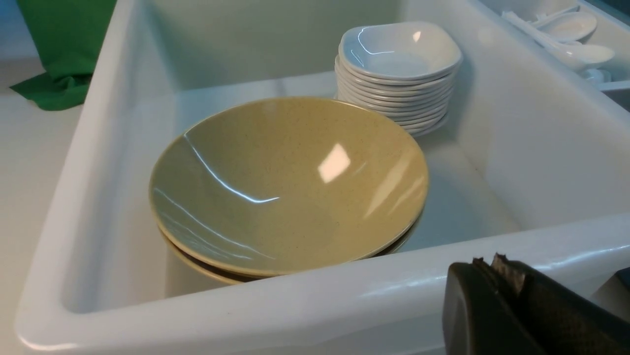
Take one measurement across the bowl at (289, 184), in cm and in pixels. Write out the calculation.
True span ≈ 21.5 cm
Opposite edges: (152, 211), (423, 157)
Apparent span = √((423 - 152)² + (211 - 157)²) = 276 px
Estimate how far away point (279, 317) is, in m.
0.214
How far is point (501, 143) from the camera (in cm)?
44.4
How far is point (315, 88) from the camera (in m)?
0.639
